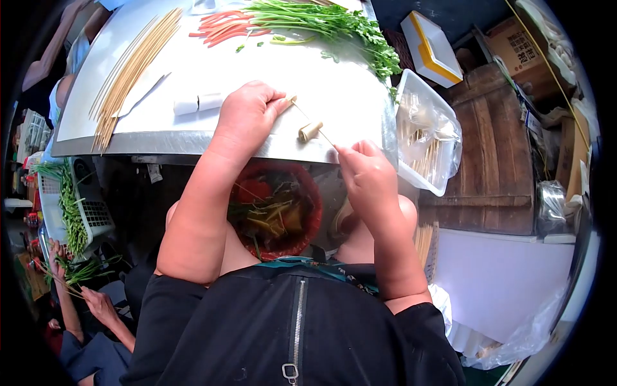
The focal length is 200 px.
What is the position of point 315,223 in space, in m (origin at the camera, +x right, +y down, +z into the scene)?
(0.028, 0.103, 0.543)

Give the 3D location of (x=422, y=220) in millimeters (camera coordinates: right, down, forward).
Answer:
(617, 179, 901)

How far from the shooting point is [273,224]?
1.861 ft

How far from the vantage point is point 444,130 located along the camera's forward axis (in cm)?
42.6

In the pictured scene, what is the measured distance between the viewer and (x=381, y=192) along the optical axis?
0.229 meters

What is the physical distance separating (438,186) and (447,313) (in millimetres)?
550

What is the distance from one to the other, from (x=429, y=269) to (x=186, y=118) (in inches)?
36.86

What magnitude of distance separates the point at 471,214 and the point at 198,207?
3.156 ft

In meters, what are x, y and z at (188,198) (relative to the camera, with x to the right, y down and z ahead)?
(-0.142, 0.014, 0.210)

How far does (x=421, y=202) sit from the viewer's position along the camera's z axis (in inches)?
36.20

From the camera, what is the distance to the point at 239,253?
352mm

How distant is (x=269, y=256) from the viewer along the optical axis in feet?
1.653

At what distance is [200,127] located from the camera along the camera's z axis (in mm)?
263

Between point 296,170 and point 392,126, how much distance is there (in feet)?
0.950

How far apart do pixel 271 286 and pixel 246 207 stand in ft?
1.011

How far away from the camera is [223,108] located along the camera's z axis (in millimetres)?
215

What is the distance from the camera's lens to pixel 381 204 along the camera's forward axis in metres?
0.232

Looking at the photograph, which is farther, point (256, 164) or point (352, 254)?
point (256, 164)

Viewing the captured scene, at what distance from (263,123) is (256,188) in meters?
0.301
